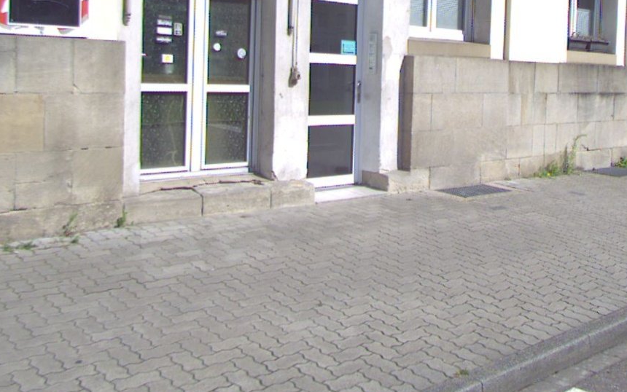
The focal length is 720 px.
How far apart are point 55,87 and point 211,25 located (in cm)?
166

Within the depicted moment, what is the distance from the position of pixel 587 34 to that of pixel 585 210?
13.5 feet

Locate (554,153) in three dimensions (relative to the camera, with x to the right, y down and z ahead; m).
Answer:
(3.36, -0.56, 9.88)

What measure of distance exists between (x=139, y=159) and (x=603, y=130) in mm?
7363

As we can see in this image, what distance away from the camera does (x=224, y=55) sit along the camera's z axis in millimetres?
7255

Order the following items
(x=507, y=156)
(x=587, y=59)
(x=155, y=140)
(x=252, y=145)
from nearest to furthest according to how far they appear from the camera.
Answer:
(x=155, y=140), (x=252, y=145), (x=507, y=156), (x=587, y=59)

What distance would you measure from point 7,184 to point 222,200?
1812 mm

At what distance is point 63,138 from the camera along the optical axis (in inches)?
223

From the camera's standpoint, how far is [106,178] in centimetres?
591

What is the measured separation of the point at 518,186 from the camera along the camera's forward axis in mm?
8770

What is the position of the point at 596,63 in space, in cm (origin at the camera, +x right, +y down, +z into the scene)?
(419, -186, 1027)

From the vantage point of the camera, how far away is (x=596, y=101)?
10.4 meters

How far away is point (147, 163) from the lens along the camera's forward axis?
658 cm

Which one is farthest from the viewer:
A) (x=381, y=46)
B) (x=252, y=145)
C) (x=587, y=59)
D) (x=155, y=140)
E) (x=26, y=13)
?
(x=587, y=59)

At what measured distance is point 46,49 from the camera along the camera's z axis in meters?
5.45

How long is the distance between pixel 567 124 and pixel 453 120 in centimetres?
248

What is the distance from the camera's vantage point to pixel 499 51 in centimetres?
908

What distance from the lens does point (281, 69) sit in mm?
7012

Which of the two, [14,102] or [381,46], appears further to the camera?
[381,46]

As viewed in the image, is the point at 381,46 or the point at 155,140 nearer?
the point at 155,140

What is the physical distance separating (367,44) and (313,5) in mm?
1070

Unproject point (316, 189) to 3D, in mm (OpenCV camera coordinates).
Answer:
(36, -76, 7363)

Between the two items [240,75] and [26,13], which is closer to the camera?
[26,13]
